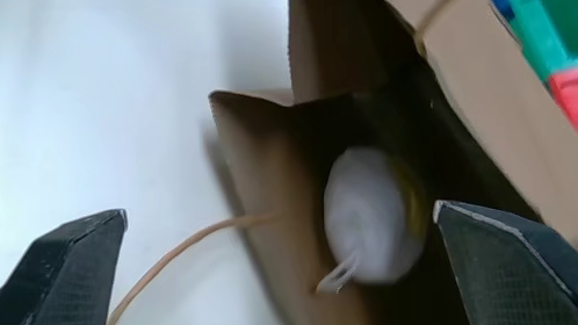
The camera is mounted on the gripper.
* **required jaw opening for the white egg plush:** 0.05 m
